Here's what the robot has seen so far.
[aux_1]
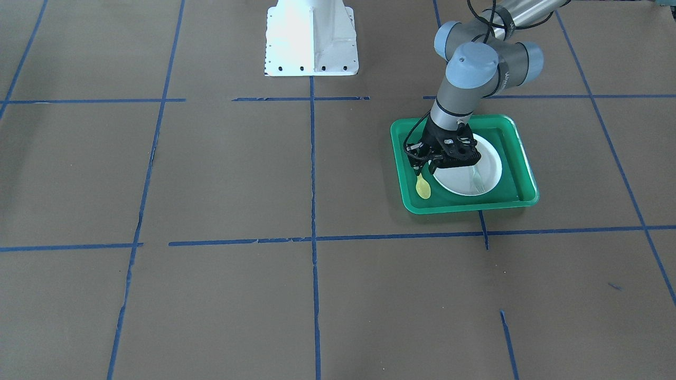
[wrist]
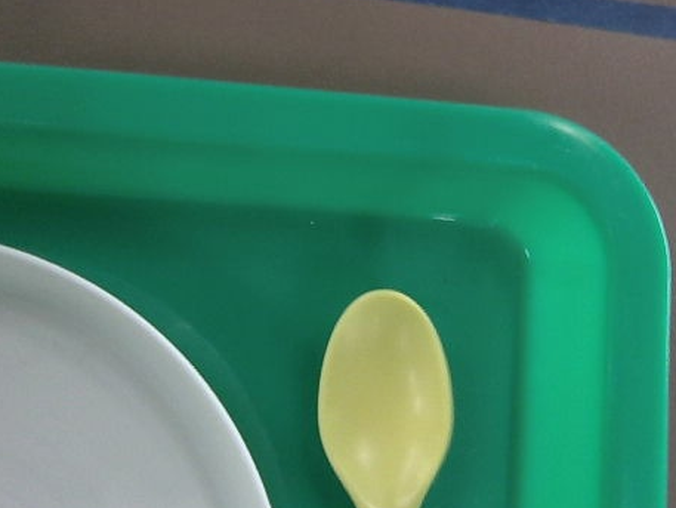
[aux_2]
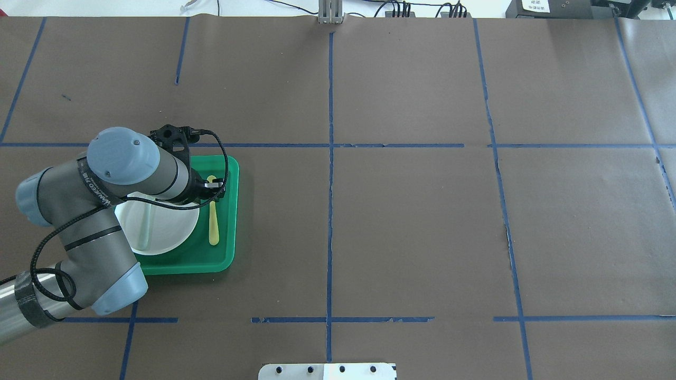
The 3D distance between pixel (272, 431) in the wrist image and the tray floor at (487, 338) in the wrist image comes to 6.3 cm.
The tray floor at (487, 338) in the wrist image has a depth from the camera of 18.9 cm.
